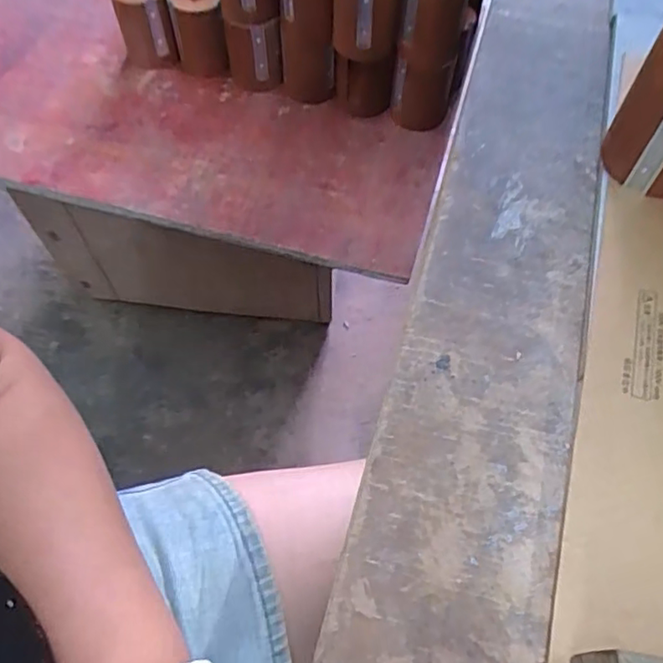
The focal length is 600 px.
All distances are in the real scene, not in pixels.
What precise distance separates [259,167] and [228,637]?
60.5cm

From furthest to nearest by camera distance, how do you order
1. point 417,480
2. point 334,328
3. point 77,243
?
1. point 334,328
2. point 77,243
3. point 417,480

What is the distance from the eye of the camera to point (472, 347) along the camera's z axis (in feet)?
1.34

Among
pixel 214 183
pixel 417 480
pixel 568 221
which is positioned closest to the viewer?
pixel 417 480

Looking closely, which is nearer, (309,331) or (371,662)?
(371,662)

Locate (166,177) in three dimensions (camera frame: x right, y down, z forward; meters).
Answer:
(-0.219, -0.204, 0.816)

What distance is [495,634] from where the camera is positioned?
32.0 cm

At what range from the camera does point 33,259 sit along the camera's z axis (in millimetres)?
1332

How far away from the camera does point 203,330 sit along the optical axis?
119.3 cm

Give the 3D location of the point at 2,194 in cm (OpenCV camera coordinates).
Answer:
(-71.6, -29.7, 135.5)

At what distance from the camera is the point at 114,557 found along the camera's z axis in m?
0.25

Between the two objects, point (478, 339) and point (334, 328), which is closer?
point (478, 339)

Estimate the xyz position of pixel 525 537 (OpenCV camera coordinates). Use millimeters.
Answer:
(115, 122, 346)

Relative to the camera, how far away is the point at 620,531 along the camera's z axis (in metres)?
0.34

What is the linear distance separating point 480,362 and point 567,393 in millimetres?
60

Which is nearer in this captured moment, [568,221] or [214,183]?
[568,221]

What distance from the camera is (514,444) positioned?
376 mm

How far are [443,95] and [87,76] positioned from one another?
53.2 cm

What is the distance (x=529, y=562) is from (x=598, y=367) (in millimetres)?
134

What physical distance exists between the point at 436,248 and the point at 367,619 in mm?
265

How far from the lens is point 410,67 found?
830 millimetres

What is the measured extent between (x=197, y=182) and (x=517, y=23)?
0.43m

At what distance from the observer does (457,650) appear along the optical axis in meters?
0.32
